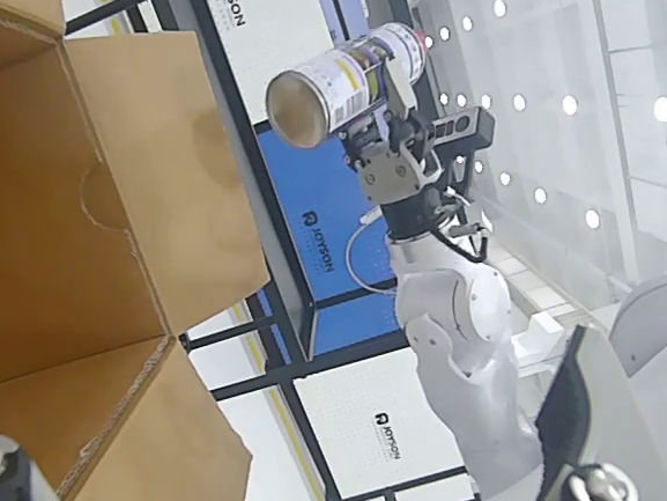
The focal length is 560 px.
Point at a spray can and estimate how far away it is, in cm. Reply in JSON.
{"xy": [311, 100], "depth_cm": 44.0}
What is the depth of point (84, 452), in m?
0.286
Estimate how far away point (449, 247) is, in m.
0.515
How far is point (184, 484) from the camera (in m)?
0.350
